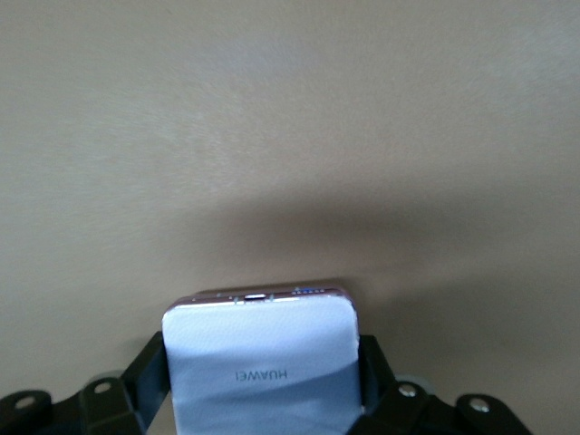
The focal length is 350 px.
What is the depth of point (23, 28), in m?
0.145
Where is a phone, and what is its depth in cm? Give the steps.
Pixel: (263, 360)
Edge pixels: (168, 367), (357, 358)
Span in the image = √((357 − 168)² + (367 − 358)²) = 189 px
Physical span ≈ 7.2 cm
Distance = focal length × physical span ÷ span in the image = 350 × 7.2 ÷ 189 = 13.3 cm
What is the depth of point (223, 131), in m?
0.150
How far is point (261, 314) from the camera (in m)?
0.133
